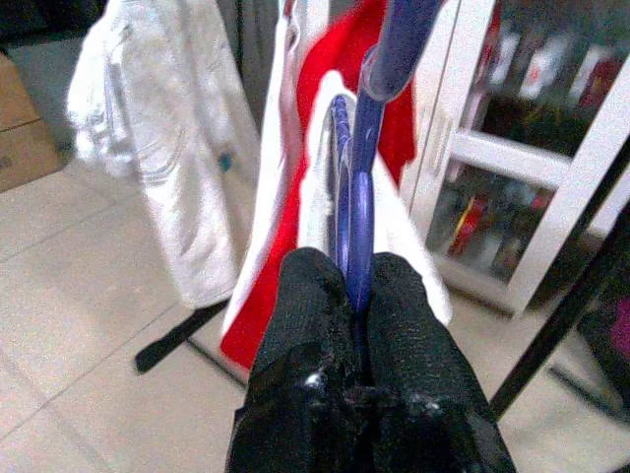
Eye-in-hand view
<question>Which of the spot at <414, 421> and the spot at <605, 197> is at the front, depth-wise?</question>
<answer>The spot at <414, 421></answer>
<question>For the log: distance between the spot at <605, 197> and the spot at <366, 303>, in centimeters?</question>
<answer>~89.0 centimetres</answer>
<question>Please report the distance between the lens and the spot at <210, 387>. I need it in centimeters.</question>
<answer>~90.5 centimetres</answer>
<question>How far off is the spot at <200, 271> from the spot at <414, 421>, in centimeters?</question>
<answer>~55.5 centimetres</answer>
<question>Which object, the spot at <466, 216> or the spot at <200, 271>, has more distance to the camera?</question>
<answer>The spot at <466, 216></answer>
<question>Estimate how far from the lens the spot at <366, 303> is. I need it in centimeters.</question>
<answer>~8.2 centimetres</answer>
